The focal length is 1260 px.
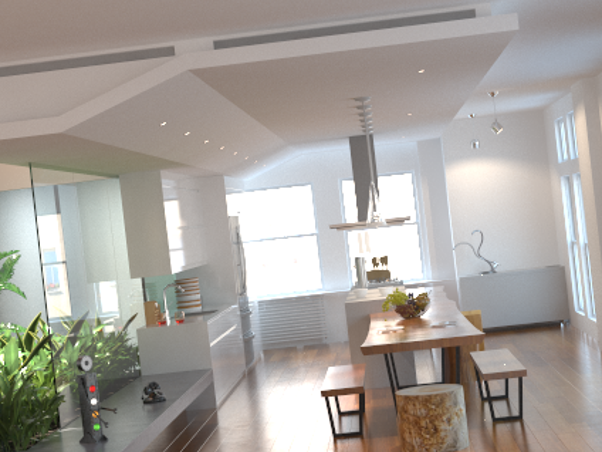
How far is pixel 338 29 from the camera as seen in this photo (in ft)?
22.9

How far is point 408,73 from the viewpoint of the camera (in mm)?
8285

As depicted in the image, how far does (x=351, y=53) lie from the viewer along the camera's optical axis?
22.8 feet

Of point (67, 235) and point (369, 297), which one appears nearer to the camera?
point (67, 235)

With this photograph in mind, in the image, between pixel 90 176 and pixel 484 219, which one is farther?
pixel 484 219

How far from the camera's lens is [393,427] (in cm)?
960

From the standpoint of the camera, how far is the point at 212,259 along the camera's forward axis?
14.3 metres

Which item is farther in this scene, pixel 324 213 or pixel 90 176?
pixel 324 213

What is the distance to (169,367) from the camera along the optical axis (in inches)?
464

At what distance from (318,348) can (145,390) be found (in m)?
6.57

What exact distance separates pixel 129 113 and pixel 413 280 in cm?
987

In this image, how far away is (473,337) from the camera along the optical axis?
8.91 m

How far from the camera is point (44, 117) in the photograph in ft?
23.2

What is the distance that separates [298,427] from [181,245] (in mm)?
2995

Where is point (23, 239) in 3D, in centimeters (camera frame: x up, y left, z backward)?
(-14, 276, -1253)

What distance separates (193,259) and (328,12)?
687 centimetres

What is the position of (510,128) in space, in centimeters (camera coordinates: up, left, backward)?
(124, -267, -1606)

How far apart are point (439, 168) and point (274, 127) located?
5.43 m

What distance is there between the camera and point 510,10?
727 cm

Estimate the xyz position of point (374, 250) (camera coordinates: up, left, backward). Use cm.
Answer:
(-33, -98, -1683)

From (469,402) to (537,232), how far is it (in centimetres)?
607

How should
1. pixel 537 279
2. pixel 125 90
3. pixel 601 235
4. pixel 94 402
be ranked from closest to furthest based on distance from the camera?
pixel 125 90 → pixel 94 402 → pixel 601 235 → pixel 537 279

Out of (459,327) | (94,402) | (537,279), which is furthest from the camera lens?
(537,279)
